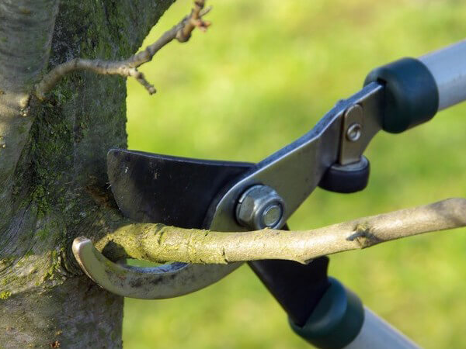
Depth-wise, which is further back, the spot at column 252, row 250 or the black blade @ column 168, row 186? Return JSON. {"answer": "black blade @ column 168, row 186"}
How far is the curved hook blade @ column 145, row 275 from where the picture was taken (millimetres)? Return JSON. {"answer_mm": 546}
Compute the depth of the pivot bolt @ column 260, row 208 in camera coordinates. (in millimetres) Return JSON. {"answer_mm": 587}
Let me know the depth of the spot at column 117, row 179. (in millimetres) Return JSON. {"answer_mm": 529}
